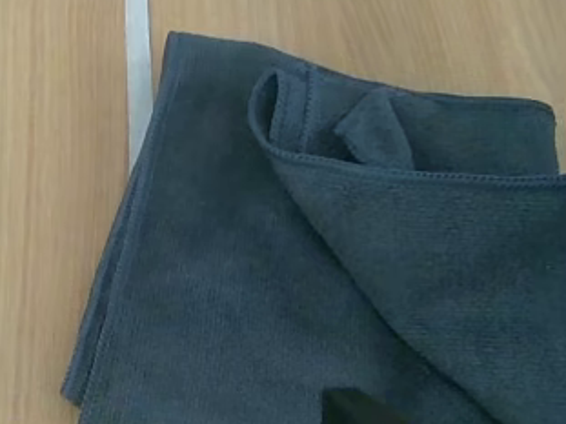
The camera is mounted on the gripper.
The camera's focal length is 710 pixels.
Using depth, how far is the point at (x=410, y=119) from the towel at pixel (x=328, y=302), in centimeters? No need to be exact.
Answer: 10 centimeters or so.
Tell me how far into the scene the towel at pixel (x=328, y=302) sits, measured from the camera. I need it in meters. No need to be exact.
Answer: Looks like 0.31 meters.
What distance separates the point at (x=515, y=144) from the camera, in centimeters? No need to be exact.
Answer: The camera is 36 centimeters from the point at (x=515, y=144).
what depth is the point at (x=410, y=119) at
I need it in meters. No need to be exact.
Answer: I'd say 0.34 meters.
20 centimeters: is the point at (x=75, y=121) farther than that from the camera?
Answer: yes
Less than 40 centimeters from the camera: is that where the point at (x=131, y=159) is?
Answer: yes
